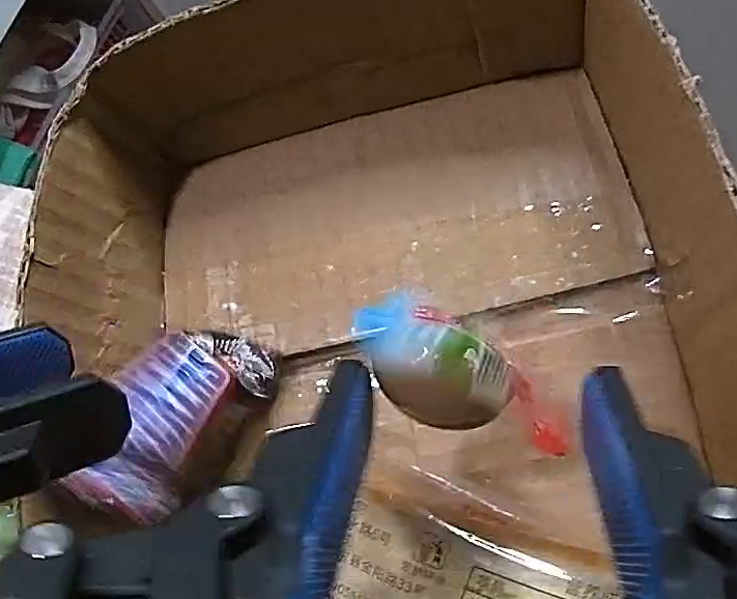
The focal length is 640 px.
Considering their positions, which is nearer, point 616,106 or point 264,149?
point 616,106

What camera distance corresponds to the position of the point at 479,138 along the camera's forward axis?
0.19m

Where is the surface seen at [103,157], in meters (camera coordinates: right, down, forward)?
(-0.087, -0.043, 0.190)

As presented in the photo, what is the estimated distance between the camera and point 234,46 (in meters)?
0.18

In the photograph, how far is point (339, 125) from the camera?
21.1cm

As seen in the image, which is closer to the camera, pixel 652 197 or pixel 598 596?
pixel 598 596

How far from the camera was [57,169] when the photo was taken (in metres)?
0.17

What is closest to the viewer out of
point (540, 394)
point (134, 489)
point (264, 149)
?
point (134, 489)

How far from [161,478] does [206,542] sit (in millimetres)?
83

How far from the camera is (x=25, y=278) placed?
157 millimetres

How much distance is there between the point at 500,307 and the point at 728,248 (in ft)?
0.23

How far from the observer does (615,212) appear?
172 millimetres

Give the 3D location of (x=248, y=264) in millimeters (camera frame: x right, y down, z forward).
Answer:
(-39, -11, 203)

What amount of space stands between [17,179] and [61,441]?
23.02 inches

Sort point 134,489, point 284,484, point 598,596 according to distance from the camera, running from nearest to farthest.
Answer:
point 284,484 < point 598,596 < point 134,489

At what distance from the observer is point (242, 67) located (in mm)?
187

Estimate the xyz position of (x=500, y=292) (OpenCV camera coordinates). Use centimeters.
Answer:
(3.7, -0.2, 17.7)

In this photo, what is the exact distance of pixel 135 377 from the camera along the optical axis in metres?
0.16

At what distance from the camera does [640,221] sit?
6.65 inches

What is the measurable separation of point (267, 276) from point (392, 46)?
8.1 centimetres

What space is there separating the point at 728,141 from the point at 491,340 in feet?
2.14

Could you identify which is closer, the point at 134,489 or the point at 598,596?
the point at 598,596

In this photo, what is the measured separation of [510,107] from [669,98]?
71mm
